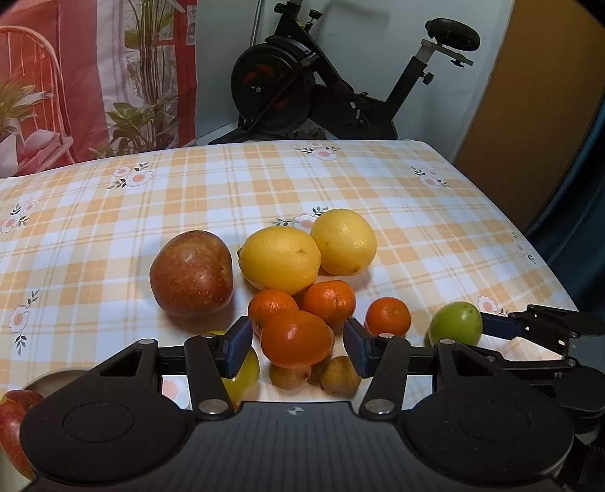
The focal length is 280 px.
Q: In Hebrew reading order, which of the red apple or the mandarin near 297,338 would be read last?
A: the red apple
Q: Picture this frame reflected across its horizontal center line. On which side of the mandarin near 297,338, left or right, does the red apple land?
A: left
